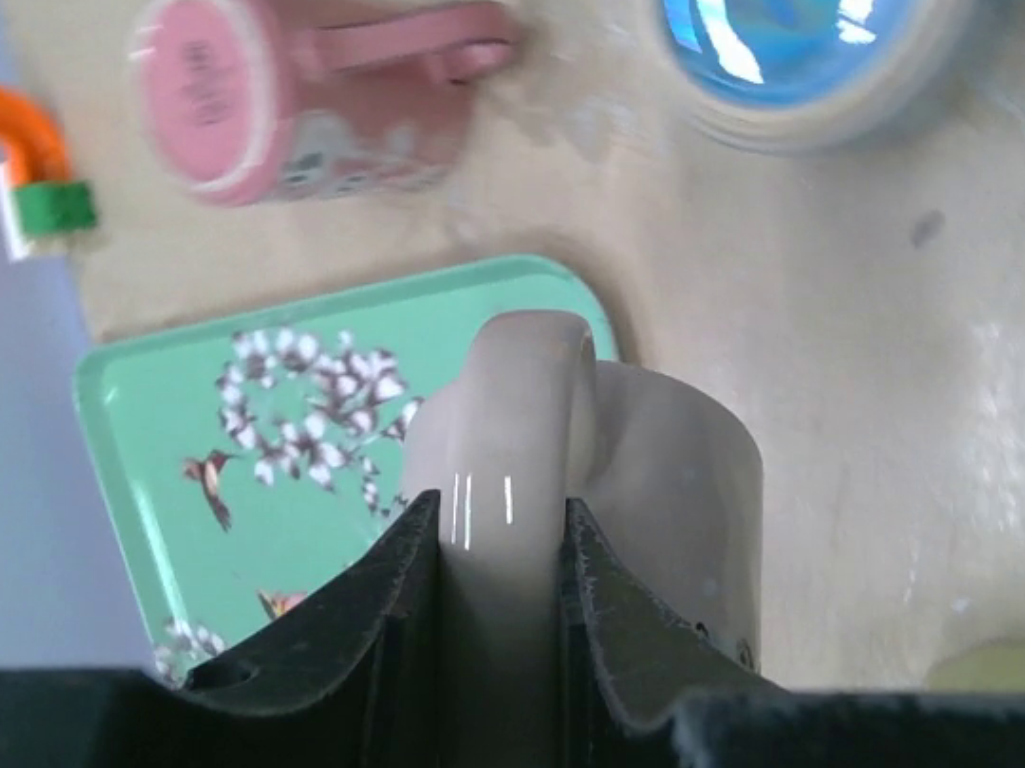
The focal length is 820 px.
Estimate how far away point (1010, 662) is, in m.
0.304
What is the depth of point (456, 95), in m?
0.360
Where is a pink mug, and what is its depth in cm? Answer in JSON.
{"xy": [302, 80], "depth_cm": 28.8}
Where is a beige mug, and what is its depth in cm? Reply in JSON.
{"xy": [555, 425], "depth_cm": 13.0}
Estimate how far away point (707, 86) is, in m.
0.207
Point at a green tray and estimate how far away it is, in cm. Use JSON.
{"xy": [247, 410], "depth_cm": 51.1}
